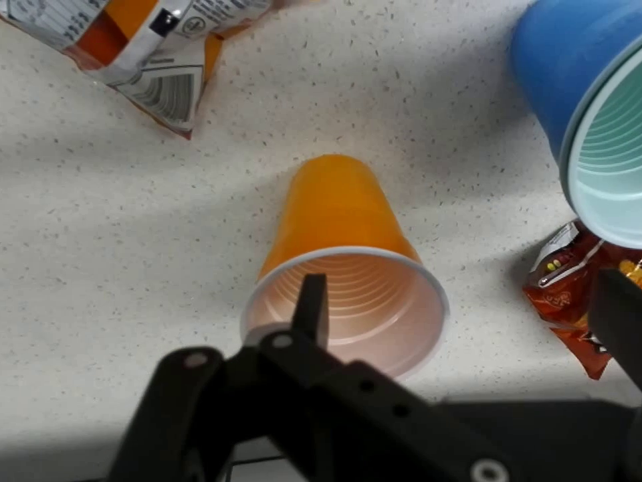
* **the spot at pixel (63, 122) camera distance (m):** 0.283
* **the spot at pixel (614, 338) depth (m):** 0.137
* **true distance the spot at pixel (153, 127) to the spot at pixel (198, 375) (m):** 0.211
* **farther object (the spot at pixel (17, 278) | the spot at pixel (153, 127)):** spot at pixel (17, 278)
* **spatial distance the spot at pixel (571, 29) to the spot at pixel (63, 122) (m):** 0.260
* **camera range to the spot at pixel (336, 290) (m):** 0.252
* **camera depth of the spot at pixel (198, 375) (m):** 0.105
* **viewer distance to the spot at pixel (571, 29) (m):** 0.196
